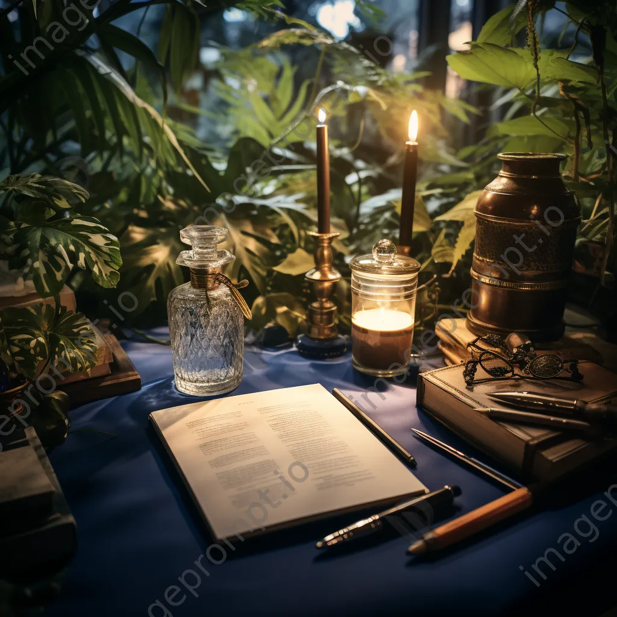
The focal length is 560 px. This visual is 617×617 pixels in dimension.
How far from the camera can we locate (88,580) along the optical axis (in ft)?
1.67

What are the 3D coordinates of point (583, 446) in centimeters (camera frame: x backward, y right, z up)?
(-64, 31, -16)

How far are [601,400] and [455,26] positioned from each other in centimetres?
181

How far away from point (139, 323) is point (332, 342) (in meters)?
0.41

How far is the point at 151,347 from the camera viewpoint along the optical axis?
106 centimetres

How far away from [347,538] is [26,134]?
1044mm

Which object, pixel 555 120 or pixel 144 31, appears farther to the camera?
pixel 144 31

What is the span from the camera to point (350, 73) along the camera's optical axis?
4.52 feet

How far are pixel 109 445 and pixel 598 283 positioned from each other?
89cm

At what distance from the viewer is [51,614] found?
47 cm

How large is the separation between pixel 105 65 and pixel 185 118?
147cm

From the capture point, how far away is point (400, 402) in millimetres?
841

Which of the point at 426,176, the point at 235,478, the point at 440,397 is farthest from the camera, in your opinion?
the point at 426,176

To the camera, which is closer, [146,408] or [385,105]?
[146,408]

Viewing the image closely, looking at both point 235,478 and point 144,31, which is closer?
point 235,478

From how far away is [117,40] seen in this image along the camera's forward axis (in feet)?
3.48

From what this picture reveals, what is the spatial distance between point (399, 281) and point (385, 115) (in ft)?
2.11

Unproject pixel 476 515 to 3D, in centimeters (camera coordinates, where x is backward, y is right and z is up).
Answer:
(-57, 17, -21)

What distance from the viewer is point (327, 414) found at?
78 cm

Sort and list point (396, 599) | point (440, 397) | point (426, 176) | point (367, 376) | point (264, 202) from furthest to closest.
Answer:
point (426, 176) > point (264, 202) > point (367, 376) > point (440, 397) > point (396, 599)

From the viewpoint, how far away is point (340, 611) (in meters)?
0.48

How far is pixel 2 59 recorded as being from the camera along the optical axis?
3.32 feet

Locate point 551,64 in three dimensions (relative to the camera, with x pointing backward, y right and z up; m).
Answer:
(-0.90, 0.39, 0.39)
